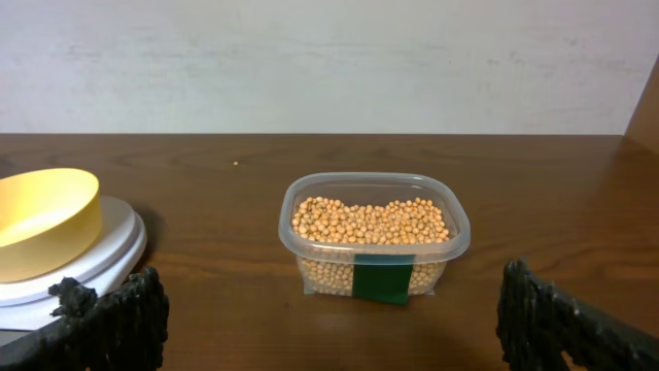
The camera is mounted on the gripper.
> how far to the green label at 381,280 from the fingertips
7.6 inches
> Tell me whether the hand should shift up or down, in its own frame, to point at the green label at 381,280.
Down
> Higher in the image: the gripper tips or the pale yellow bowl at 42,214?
The pale yellow bowl at 42,214
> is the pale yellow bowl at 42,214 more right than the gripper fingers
No
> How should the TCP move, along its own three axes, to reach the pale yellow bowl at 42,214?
10.9 inches to the left, then 3.6 inches down, then 8.1 inches forward
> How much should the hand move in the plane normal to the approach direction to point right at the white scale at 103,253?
7.7 inches to the left, then 4.1 inches down
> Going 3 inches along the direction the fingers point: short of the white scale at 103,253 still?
Yes
